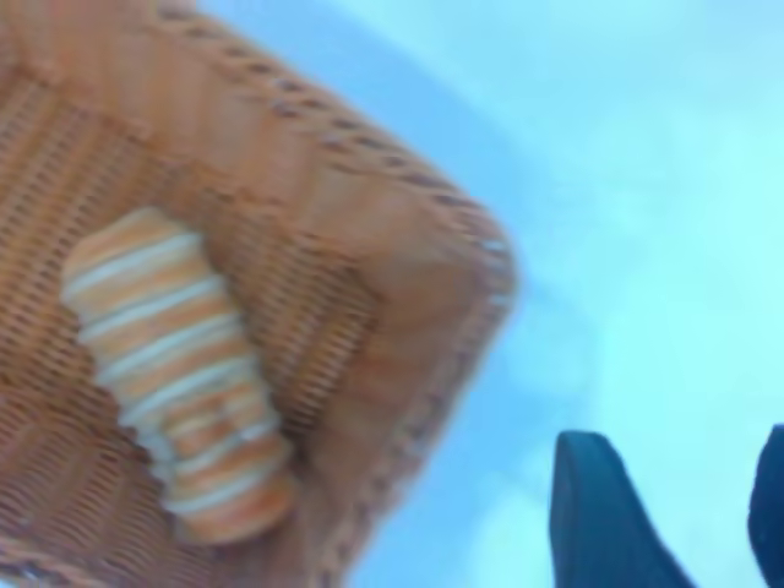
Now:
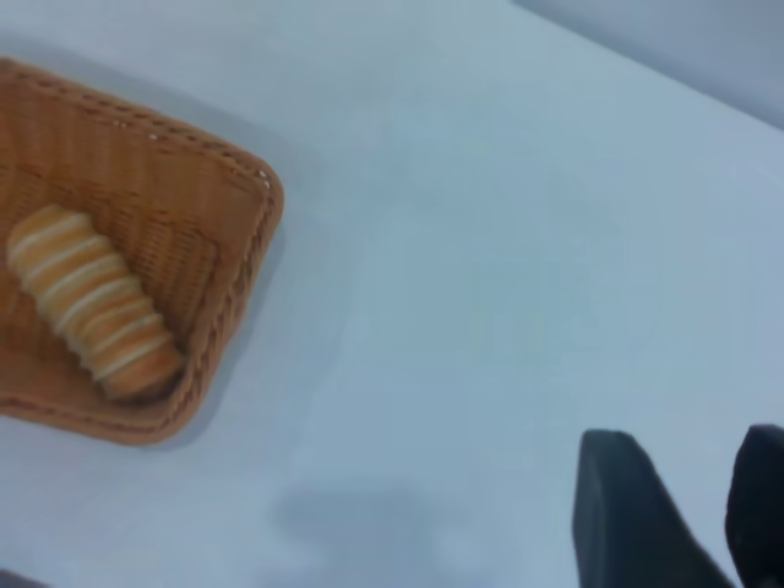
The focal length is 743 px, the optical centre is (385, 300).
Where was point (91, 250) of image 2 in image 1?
[196, 304]
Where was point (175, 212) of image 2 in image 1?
[327, 241]
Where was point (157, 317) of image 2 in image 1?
[272, 424]
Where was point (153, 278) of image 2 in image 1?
[275, 335]
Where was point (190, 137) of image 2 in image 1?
[388, 157]
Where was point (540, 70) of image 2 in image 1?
out of view
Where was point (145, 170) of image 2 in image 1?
[298, 179]
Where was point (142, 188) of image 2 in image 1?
[286, 198]
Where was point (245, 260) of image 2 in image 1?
[439, 394]
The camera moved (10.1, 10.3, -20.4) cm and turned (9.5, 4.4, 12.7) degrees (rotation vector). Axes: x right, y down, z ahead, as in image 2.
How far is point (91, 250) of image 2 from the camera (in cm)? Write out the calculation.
In image 1: (196, 304)
Lens distortion: small
Without the rotation = (196, 304) rotated by (-9.5, -4.4, -12.7) degrees = (150, 479)
Shift in y = 479 - 250 = 229 px
Pixels from centre = 479 - 300 = 179 px
Depth = (focal length * move down - pixels from centre * move ahead) / shift = (743 * 10.3 - 179 * (-20.4)) / 229 = (7652.9 - (-3651.6)) / 229 = 11304.5 / 229 = 49.4 cm
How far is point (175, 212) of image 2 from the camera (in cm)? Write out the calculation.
In image 1: (327, 241)
Lens distortion: small
Without the rotation = (327, 241) rotated by (-9.5, -4.4, -12.7) degrees = (271, 384)
Shift in y = 384 - 212 = 172 px
Pixels from centre = 384 - 300 = 84 px
Depth = (focal length * move down - pixels from centre * move ahead) / shift = (743 * 10.3 - 84 * (-20.4)) / 172 = (7652.9 - (-1713.6)) / 172 = 9366.5 / 172 = 54.5 cm
